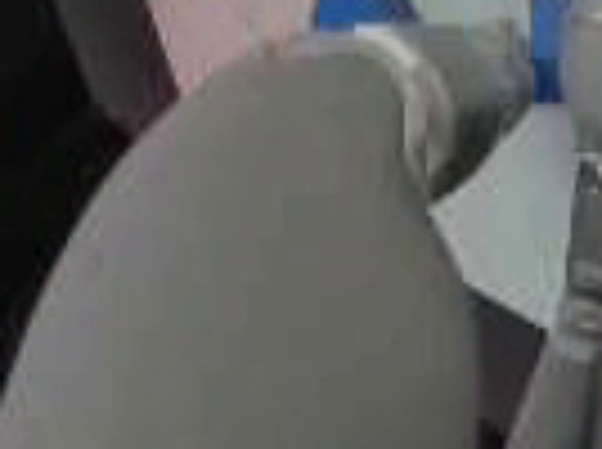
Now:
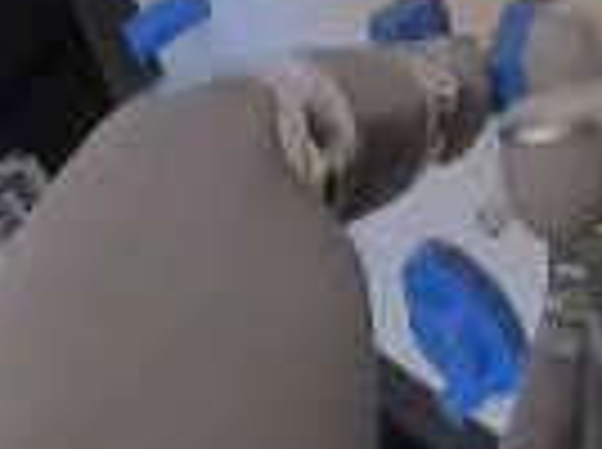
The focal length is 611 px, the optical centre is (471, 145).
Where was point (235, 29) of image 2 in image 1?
out of view
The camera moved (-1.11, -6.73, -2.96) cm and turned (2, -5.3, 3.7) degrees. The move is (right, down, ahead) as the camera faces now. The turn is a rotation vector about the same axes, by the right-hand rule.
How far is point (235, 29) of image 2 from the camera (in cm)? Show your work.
Match in image 1: out of view, so can't triangulate
Estimated depth ≈ 25.5 cm
